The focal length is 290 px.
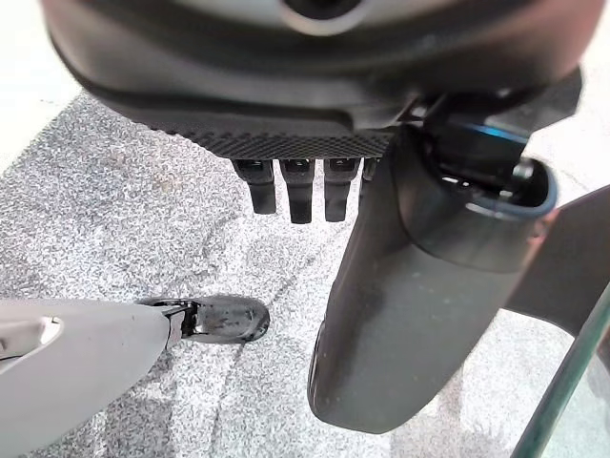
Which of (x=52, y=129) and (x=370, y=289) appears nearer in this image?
(x=370, y=289)

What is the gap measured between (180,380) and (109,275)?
0.628 ft

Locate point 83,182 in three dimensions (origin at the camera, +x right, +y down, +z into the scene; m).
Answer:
(-0.371, -0.092, 0.460)

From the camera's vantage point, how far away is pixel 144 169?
19.11 inches

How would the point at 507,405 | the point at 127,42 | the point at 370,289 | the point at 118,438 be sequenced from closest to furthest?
the point at 127,42 < the point at 370,289 < the point at 118,438 < the point at 507,405

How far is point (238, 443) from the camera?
0.428 metres

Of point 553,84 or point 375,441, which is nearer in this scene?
point 553,84

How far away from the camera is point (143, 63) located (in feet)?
0.146

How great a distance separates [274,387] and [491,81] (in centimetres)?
49.2

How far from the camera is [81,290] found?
16.83 inches

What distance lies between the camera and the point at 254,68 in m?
0.046

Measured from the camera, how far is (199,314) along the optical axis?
41.8 cm

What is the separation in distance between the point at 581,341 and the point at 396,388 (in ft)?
0.488

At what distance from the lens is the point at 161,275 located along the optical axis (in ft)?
1.496

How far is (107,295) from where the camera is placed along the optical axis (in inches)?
17.08

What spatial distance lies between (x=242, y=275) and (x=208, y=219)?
0.110 metres

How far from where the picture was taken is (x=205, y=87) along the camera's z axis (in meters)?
0.048

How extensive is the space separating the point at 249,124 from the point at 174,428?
0.504 metres

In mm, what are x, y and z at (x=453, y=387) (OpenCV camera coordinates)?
(237, 257, 509)

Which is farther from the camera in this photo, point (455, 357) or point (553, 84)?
point (455, 357)

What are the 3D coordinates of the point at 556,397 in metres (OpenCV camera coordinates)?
(0.118, 0.077, 0.142)

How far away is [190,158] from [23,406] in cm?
44.6

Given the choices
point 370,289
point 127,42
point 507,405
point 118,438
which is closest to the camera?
point 127,42
